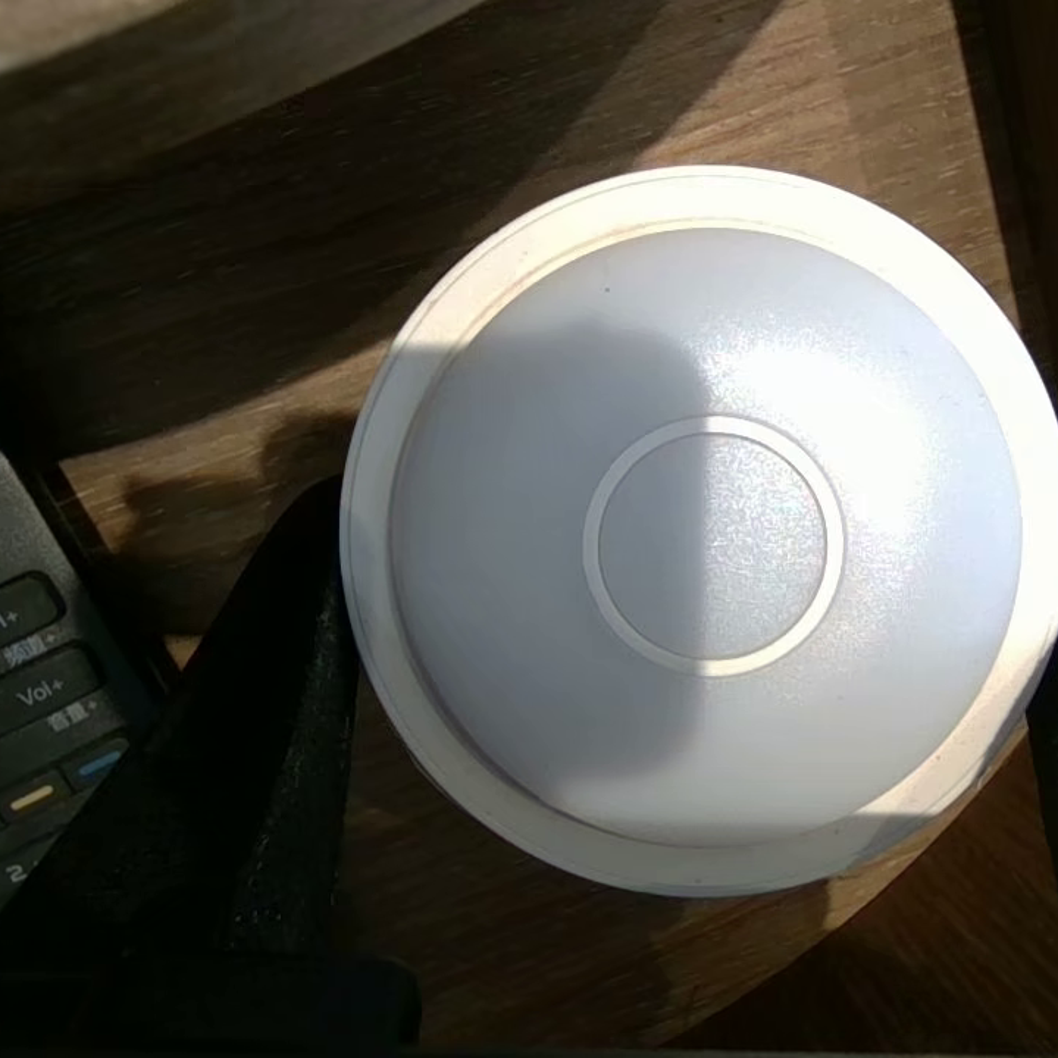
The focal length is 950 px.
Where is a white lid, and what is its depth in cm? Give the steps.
Pixel: (710, 509)
Endpoints: (706, 168), (706, 894)
Apparent size = 894 - 168 = 726 px
Real size ~ 7.0 cm
Distance = focal length * real size / apparent size = 950 * 7.0 / 726 = 9.2 cm
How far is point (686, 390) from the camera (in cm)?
8.7
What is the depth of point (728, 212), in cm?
8.8
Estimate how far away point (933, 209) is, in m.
0.163
